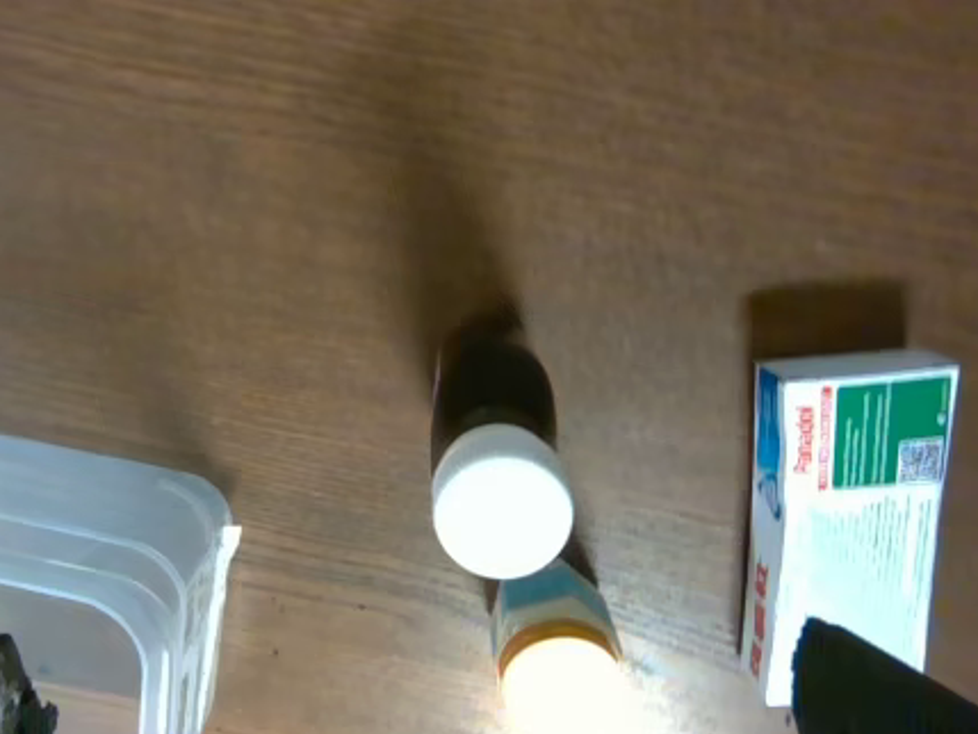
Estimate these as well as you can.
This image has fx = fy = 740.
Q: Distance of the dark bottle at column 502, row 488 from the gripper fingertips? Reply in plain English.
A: The distance separating the dark bottle at column 502, row 488 from the fingertips is 2.7 inches.
